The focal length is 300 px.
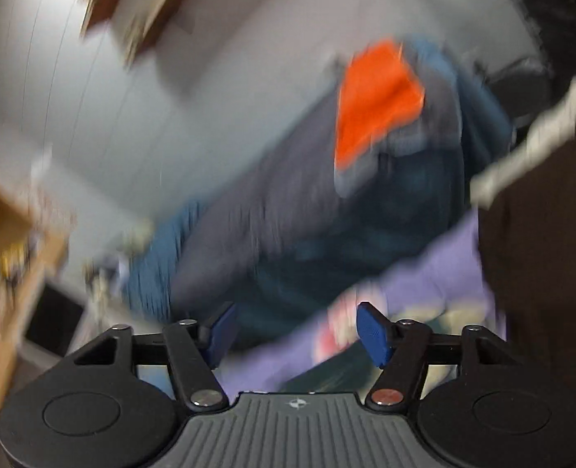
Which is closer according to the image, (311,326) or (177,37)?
(311,326)

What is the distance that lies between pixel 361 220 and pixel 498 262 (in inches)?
20.82

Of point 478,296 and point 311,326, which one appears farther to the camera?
point 311,326

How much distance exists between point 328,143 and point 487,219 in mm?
594

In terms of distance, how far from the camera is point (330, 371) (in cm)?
41.6

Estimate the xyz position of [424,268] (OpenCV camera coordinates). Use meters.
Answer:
(0.181, 0.046, 0.379)

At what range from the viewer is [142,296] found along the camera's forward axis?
1359 mm

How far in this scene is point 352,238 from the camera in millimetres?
796

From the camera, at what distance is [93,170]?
198.0 centimetres

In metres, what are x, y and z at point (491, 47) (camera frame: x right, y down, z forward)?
(0.777, -0.719, 0.823)

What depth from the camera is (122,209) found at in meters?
2.275

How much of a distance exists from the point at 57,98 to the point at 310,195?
6.307 feet

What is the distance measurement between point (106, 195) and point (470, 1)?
263.3 centimetres

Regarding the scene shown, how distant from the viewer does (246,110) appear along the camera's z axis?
138.8 cm

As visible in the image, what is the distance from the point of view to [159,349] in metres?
0.083

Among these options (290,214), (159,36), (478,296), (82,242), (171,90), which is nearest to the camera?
(478,296)

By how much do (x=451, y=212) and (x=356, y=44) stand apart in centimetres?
78.0

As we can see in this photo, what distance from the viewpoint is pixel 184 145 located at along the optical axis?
1.648 meters

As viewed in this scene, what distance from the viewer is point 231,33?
1069mm

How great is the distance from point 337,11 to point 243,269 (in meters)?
1.013

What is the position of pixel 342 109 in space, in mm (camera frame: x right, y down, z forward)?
(131, -304, 701)

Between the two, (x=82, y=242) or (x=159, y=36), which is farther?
(x=82, y=242)

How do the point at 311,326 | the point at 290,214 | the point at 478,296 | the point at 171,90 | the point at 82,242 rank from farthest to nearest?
the point at 82,242 → the point at 171,90 → the point at 290,214 → the point at 311,326 → the point at 478,296
